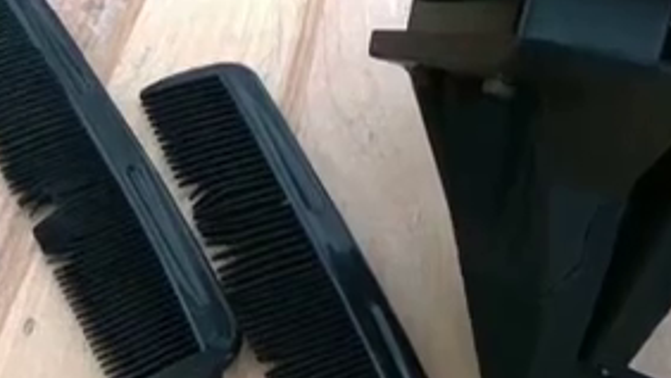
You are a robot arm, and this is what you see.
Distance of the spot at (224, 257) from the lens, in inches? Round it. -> Roughly 6 in.
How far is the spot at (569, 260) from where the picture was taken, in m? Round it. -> I'd estimate 0.12 m.
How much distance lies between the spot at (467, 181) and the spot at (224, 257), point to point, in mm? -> About 51 mm.
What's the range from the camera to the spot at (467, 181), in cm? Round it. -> Depth: 14 cm.
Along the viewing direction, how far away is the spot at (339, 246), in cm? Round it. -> Estimated at 16 cm.
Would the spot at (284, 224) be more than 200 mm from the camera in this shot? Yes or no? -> No.
